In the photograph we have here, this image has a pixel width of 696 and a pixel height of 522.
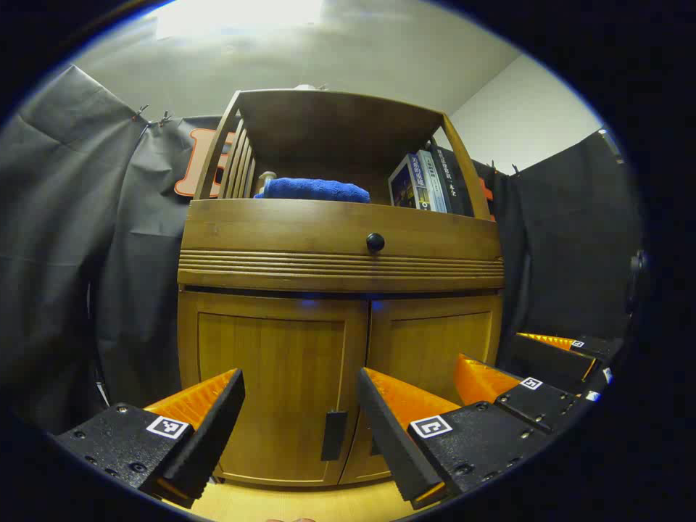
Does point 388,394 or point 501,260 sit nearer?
point 388,394

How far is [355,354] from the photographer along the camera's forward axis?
0.303 meters

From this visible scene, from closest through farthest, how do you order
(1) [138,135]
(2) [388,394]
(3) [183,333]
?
(2) [388,394]
(3) [183,333]
(1) [138,135]

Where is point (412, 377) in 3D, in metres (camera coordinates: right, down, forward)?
(0.113, 0.207, 0.320)

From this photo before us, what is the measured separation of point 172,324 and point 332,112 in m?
0.838

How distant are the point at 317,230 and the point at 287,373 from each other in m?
0.231

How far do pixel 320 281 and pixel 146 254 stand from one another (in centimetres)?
57.6

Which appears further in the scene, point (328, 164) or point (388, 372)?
point (328, 164)

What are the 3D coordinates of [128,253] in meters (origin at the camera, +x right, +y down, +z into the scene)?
(-0.613, -0.027, 0.439)

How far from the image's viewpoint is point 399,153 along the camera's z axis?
0.696 m

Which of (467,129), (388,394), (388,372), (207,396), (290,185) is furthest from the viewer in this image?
(467,129)

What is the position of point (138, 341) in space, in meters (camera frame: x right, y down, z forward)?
(-0.566, 0.262, 0.409)

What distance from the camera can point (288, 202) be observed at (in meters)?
0.323

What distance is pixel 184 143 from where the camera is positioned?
0.627 meters

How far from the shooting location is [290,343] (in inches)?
11.15

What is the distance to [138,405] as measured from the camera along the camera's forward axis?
13.08 inches

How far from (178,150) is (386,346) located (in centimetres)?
98.3

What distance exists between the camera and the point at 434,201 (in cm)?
52.6

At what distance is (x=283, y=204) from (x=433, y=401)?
318 mm

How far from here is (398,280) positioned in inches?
12.63

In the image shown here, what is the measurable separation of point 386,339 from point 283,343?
0.475 feet

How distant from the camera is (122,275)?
41.3cm

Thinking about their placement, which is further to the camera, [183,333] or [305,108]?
[305,108]
